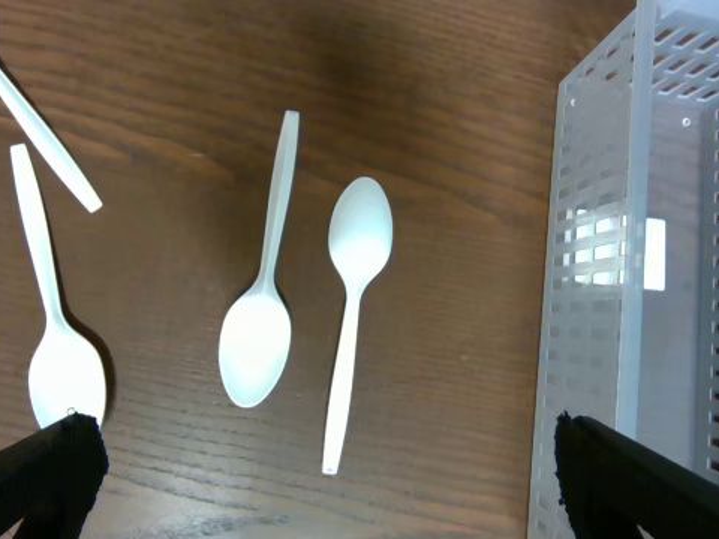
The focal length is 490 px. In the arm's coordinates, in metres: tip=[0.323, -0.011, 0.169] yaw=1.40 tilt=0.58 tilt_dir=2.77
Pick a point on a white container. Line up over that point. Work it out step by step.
White container: pixel (671, 360)
Spot straight below the gripper: (280, 367)
Error right in the image ≈ 0.243 m
Error up in the image ≈ 0.003 m
Image right, in the arm's axes = (cos(yaw), sin(yaw)) = (cos(1.40), sin(1.40)) = (0.170, 0.985)
Image up, in the arm's axes = (-sin(yaw), cos(yaw)) = (-0.985, 0.170)
Move = error right × image right + error up × image up = 0.243 × (0.170, 0.985) + 0.003 × (-0.985, 0.170) = (0.038, 0.240) m
New position = tip + move = (0.323, -0.011) + (0.038, 0.240) = (0.361, 0.229) m
Length of the move = √(0.038² + 0.240²) = 0.243 m
Already lined up (within 0.02 m)? 0.243 ≥ 0.02, so no
